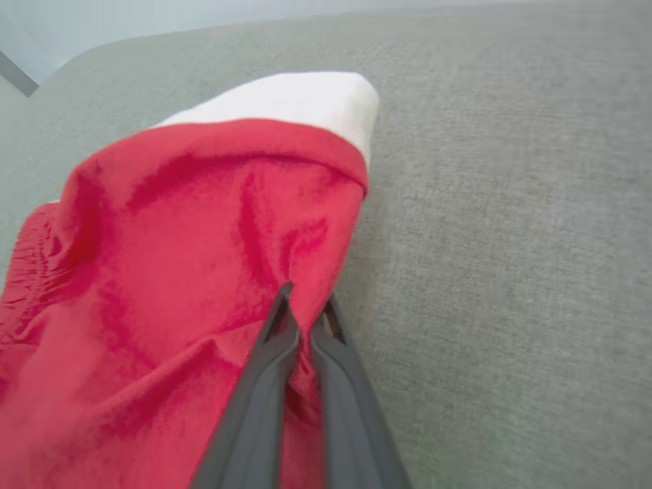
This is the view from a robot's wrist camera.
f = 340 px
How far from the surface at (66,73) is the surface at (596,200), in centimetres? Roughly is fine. 53 centimetres.
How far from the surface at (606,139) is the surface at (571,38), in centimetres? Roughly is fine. 9 centimetres.
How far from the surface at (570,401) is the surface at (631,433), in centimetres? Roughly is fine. 2 centimetres.
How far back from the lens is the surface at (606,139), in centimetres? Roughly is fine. 15 centimetres.
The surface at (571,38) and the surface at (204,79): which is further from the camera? The surface at (204,79).
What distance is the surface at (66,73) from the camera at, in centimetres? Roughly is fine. 38 centimetres.
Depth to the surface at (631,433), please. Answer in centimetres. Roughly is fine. 10 centimetres.
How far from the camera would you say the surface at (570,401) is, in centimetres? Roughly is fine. 11 centimetres.
